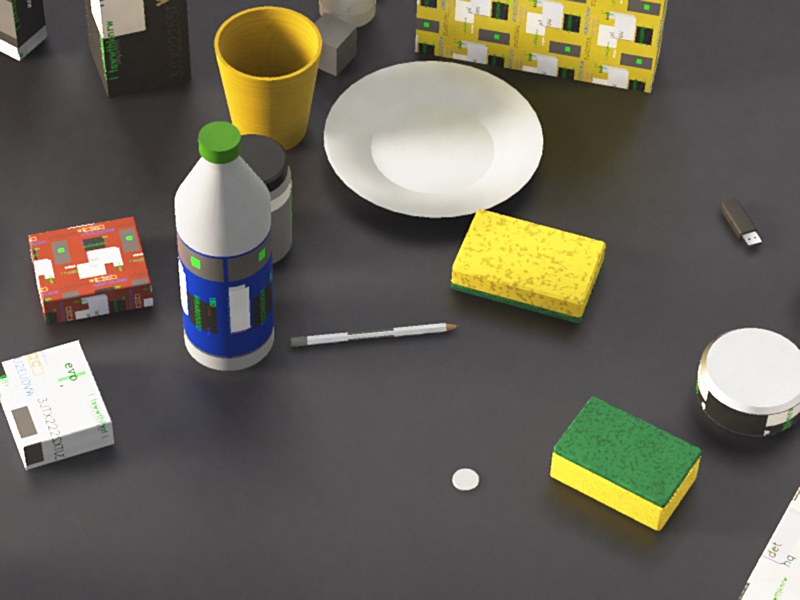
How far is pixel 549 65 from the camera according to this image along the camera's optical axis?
6.521ft

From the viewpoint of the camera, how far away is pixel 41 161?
6.282ft

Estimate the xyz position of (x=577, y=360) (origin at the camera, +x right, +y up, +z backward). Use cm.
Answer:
(13.8, -4.7, -179.0)

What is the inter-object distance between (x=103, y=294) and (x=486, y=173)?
34.2 cm

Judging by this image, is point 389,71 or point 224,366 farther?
point 389,71

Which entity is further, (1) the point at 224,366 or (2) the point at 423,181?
(2) the point at 423,181

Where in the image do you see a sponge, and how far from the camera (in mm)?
(625, 463), 1682 mm

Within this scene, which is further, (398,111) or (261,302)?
(398,111)

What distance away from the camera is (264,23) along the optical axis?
191.0 cm

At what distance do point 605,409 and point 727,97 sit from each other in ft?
1.297

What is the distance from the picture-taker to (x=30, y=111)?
76.88 inches

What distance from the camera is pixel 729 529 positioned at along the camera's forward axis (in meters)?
1.689

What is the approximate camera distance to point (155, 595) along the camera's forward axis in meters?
1.639

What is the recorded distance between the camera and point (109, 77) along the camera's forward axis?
194.6cm

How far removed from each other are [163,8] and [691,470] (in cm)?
59.4

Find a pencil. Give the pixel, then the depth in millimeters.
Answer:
[371, 334], 1793 millimeters

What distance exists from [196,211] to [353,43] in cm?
38.8

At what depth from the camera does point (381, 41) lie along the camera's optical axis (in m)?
2.020

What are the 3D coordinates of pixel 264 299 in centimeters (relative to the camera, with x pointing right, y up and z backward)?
(-10.2, 0.0, -173.4)
